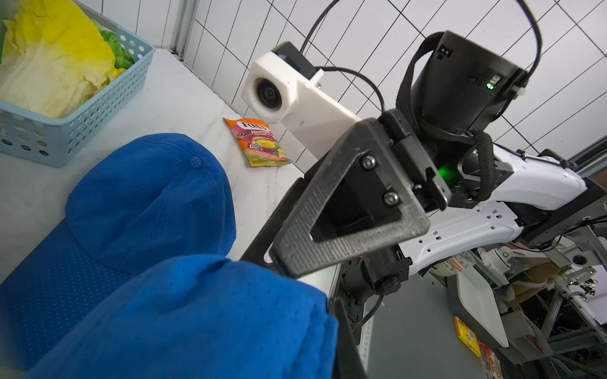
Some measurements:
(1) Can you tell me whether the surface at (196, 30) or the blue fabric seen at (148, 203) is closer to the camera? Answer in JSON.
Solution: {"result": "blue fabric seen at (148, 203)"}
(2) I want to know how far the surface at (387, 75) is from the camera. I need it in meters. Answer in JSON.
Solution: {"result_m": 0.525}
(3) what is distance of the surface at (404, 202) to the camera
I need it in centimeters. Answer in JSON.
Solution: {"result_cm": 10.1}
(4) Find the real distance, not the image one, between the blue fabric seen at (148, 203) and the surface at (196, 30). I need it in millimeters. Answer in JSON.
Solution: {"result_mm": 588}
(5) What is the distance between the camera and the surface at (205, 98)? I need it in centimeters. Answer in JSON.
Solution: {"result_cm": 55.5}
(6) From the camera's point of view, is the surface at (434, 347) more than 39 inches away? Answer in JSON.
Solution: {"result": false}
